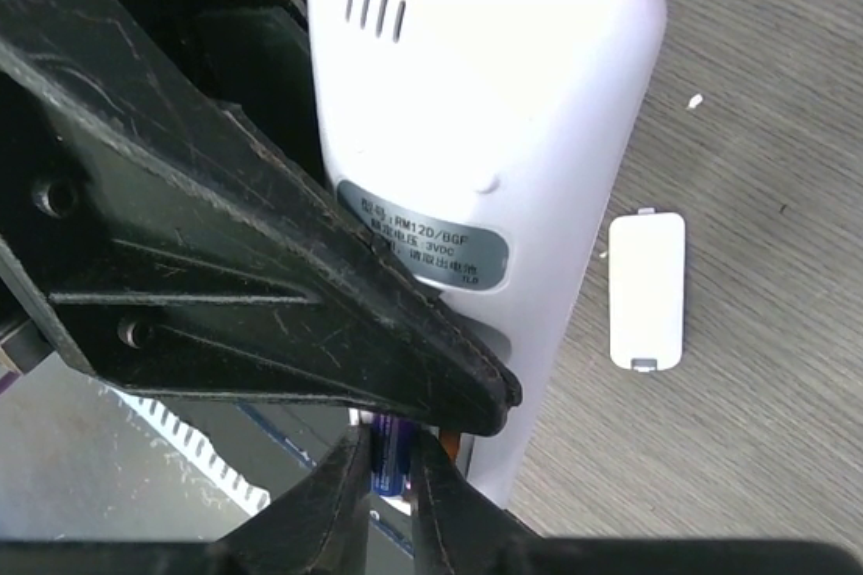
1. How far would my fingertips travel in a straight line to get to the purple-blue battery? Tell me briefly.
About 1.5 cm.
